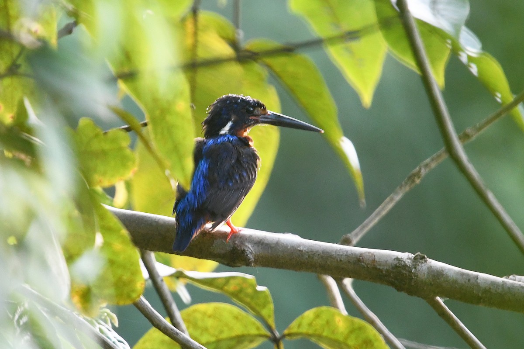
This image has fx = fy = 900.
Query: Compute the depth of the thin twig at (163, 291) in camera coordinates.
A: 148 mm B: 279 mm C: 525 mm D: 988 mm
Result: C
